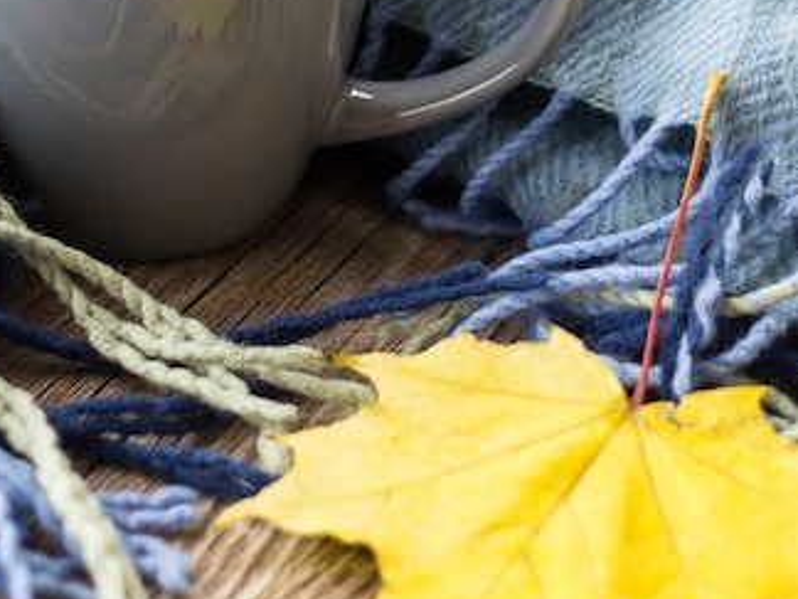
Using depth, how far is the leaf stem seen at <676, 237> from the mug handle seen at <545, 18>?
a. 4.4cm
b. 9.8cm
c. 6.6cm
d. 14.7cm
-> a
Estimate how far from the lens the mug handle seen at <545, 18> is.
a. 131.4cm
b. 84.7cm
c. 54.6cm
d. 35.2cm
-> c
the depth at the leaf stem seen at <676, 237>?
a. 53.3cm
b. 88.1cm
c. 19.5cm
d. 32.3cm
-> a
